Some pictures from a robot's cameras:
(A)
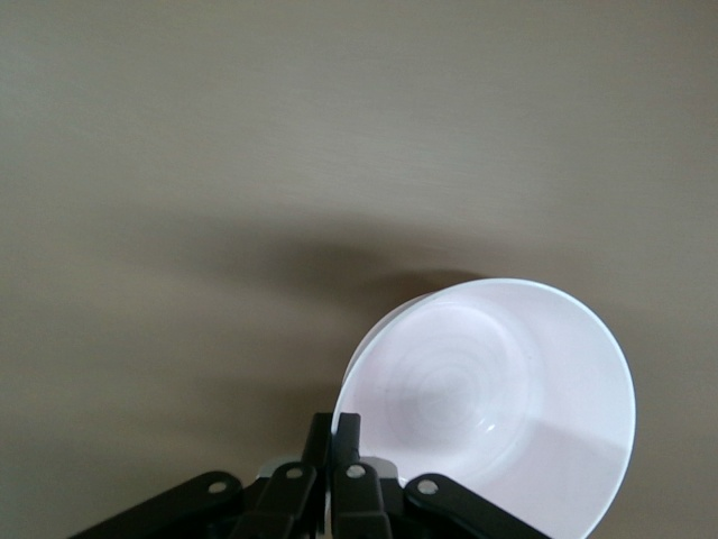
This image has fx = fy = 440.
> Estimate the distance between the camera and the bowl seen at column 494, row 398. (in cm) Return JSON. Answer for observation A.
{"result_cm": 20.2}
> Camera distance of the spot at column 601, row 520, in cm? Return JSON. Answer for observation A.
{"result_cm": 22.8}
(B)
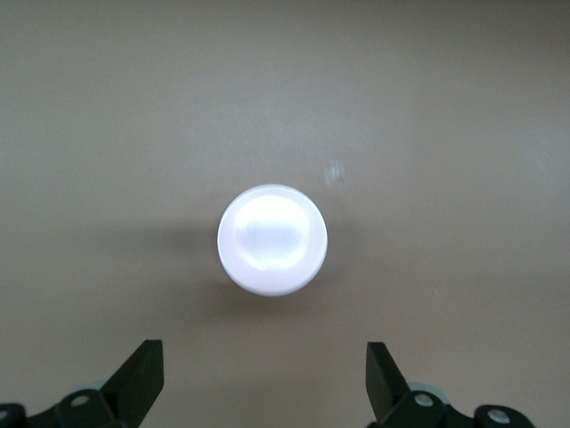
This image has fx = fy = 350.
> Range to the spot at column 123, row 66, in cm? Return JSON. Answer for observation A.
{"result_cm": 19.2}
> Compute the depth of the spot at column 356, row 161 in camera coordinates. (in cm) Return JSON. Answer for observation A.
{"result_cm": 19.7}
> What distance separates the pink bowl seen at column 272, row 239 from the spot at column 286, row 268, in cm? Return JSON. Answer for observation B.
{"result_cm": 4.0}
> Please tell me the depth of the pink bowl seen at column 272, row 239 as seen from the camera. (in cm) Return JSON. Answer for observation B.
{"result_cm": 41.9}
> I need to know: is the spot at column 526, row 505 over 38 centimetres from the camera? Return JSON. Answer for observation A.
{"result": false}
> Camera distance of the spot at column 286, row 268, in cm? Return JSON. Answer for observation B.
{"result_cm": 42.2}
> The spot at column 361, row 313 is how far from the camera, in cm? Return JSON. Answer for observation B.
{"result_cm": 44.9}
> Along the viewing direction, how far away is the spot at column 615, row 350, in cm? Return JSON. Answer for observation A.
{"result_cm": 15.8}
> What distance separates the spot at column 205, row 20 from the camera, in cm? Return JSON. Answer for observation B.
{"result_cm": 38.3}
